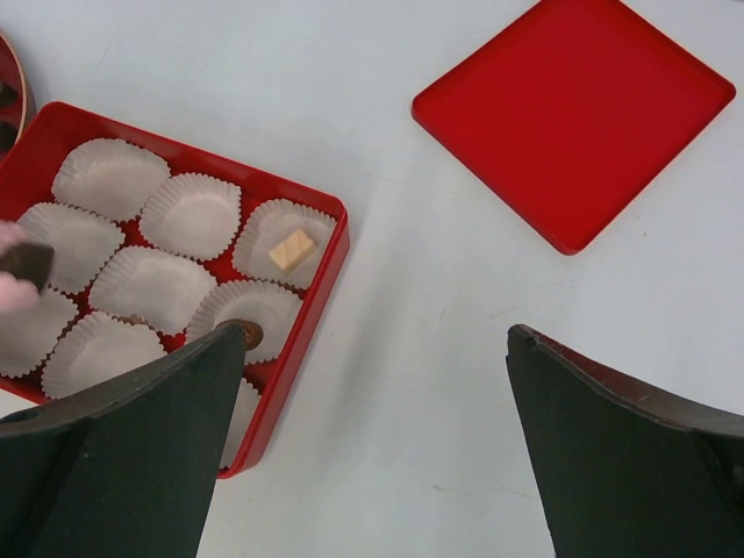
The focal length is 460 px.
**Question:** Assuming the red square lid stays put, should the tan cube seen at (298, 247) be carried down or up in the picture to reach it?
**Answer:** up

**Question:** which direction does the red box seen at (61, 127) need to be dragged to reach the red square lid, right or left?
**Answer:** right

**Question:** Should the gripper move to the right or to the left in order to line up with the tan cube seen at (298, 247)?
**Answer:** left

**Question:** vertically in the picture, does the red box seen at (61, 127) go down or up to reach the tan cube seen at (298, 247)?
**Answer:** down

